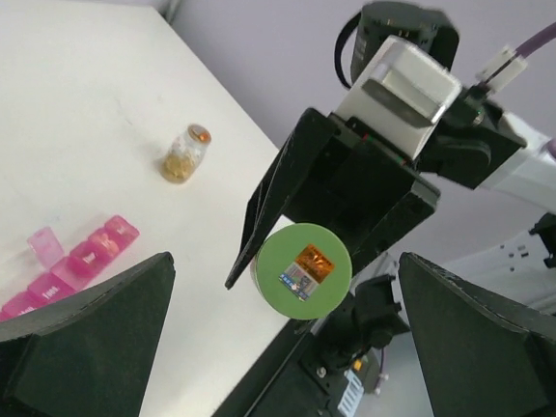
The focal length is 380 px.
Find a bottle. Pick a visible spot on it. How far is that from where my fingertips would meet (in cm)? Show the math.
Where the fingertips would meet: at (285, 260), depth ≈ 14.9 cm
Bottle: at (187, 150), depth ≈ 56.4 cm
Forward = object depth − fingertip depth = 56.4 − 14.9 = 41.5 cm
Right of the fingertips ≈ -15.0 cm
Down from the fingertips ≈ -11.6 cm
Distance = √(forward² + right² + down²) = √(41.5² + (-15.0)² + (-11.6)²) = 45.6 cm
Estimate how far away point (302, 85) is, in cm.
82.2
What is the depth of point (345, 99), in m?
0.232
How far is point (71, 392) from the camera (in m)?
0.080
